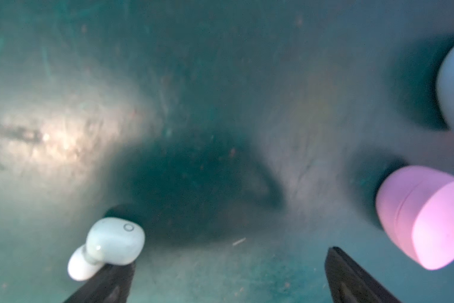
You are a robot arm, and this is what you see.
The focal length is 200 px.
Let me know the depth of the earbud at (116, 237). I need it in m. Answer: Its depth is about 0.080 m.
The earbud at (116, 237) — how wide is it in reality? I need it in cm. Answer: Probably around 1.6 cm.
